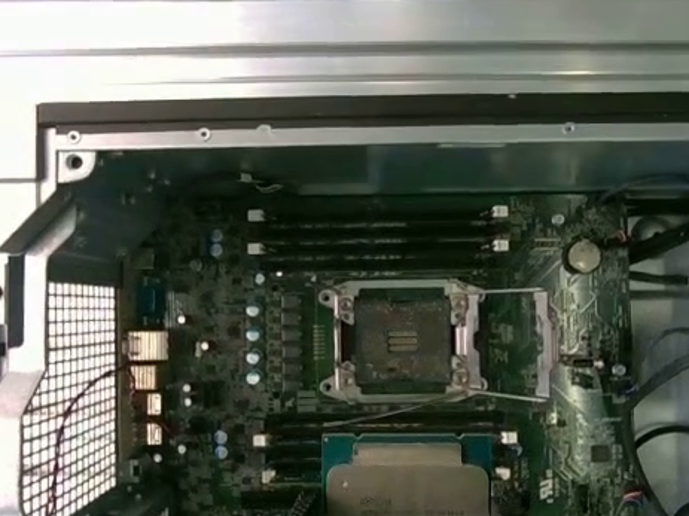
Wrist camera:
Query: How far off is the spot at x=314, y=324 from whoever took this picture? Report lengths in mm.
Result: 368 mm
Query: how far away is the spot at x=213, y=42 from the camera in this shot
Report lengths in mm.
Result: 408 mm
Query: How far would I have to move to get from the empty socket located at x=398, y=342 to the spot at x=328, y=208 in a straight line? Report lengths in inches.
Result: 3.7 in
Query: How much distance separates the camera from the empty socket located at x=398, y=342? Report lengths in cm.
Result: 36.3 cm
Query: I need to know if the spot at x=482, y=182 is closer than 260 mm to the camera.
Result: no
